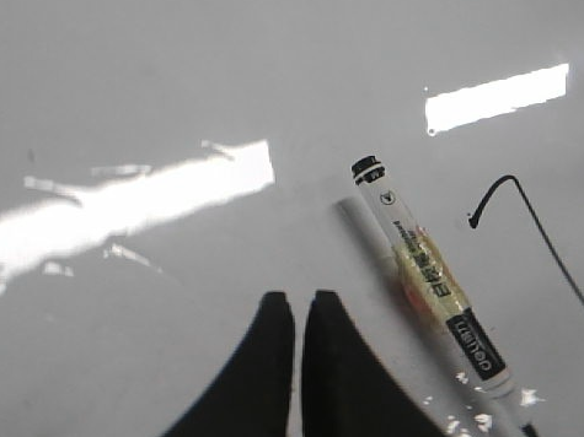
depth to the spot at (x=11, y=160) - 0.265 m
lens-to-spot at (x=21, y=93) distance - 0.278 m
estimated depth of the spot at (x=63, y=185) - 0.267 m
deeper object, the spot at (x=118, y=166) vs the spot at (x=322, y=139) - the spot at (x=322, y=139)
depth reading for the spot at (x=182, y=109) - 0.302 m
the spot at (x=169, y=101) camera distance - 0.301 m
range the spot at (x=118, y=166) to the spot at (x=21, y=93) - 0.056 m
